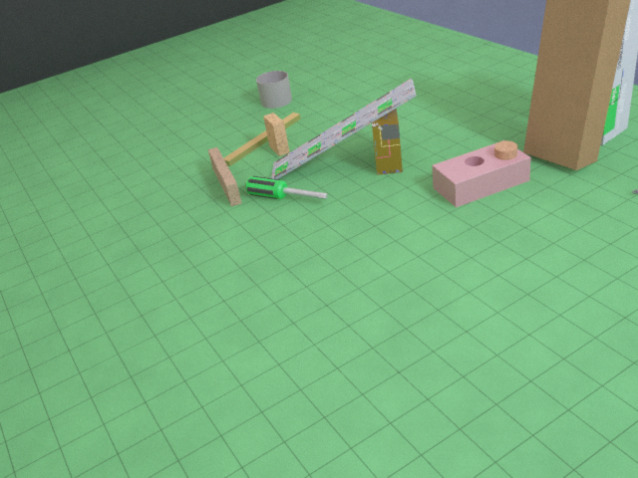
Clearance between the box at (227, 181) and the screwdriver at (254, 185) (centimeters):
1.2 cm
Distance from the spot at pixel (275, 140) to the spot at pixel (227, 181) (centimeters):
12.9 cm
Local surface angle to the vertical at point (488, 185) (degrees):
0°
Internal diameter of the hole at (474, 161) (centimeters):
2.4 cm
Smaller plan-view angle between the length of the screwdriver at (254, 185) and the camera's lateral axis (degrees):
27°
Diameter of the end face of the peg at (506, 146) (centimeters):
2.7 cm
